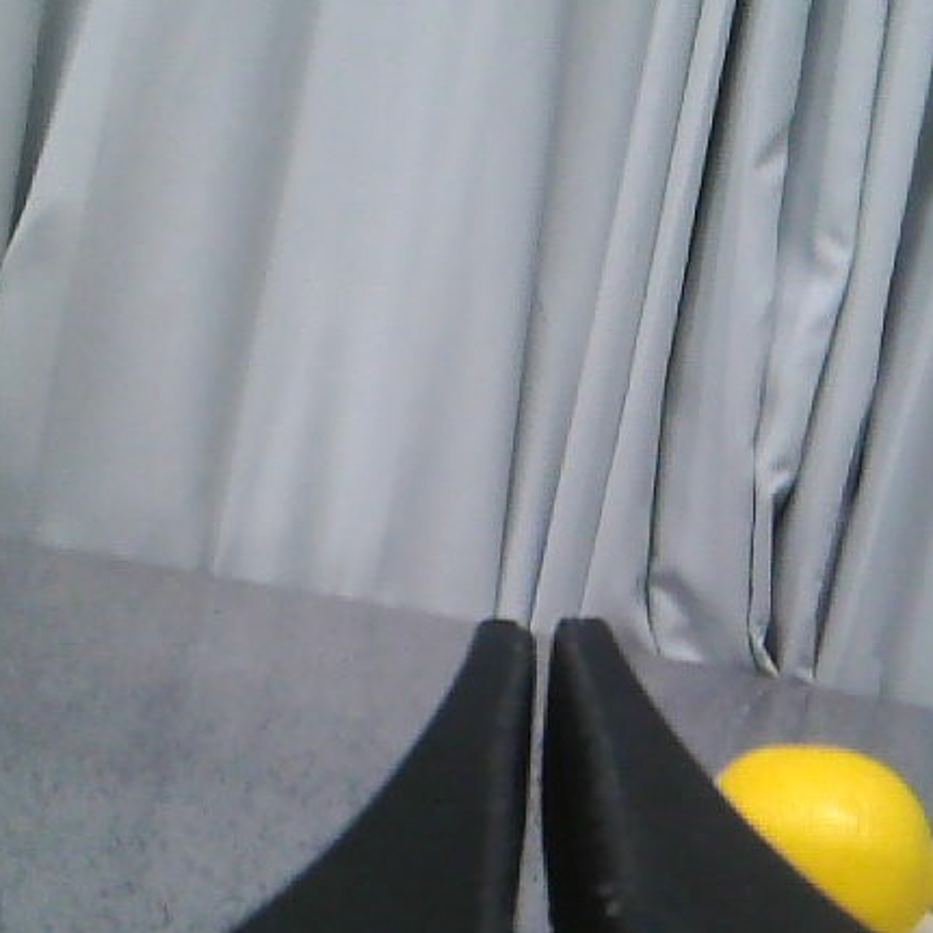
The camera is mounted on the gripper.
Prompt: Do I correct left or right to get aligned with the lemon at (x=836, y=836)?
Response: right

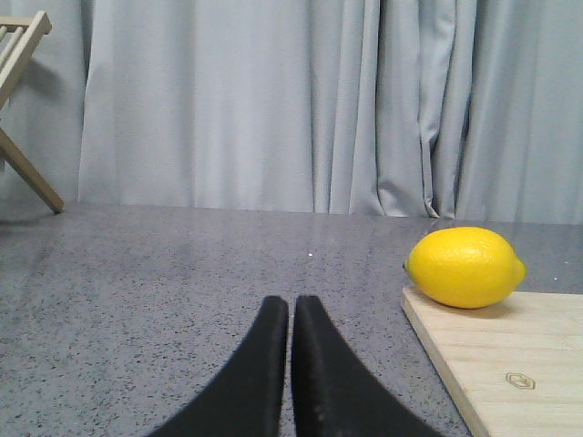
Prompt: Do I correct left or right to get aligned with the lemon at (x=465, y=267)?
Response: right

